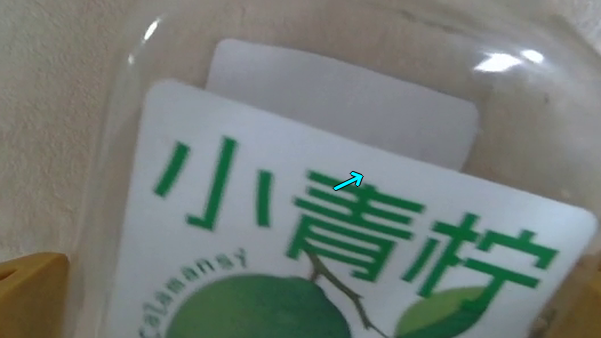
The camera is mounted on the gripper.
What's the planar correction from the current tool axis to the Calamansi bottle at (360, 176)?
0.9 cm to the right / 3.8 cm up

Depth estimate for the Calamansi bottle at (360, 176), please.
About 5.7 cm

